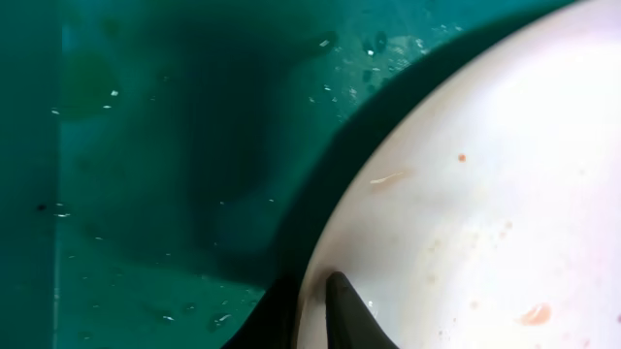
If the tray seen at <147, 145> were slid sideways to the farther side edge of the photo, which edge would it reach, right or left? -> Right.
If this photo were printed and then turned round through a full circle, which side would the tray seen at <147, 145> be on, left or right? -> Left.
